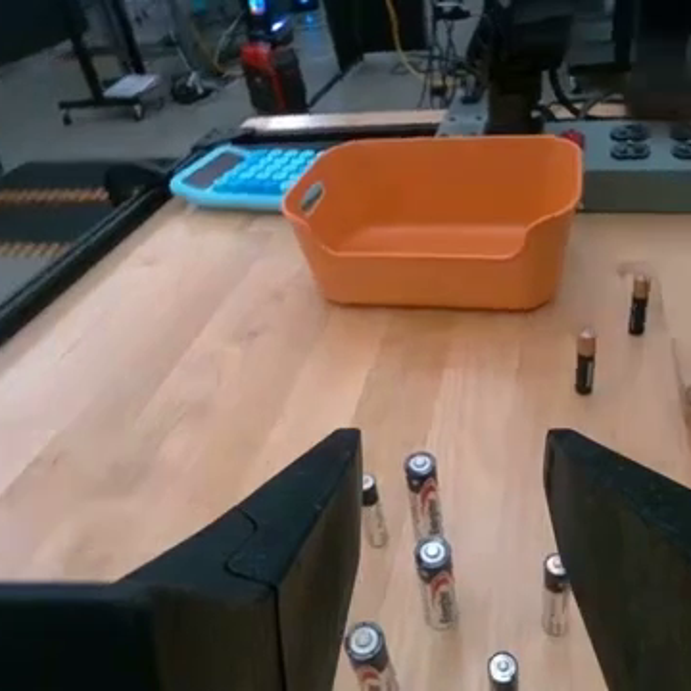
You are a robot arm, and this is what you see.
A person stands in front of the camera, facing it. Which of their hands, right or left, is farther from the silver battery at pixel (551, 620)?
right
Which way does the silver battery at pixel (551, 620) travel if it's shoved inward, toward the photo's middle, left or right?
left
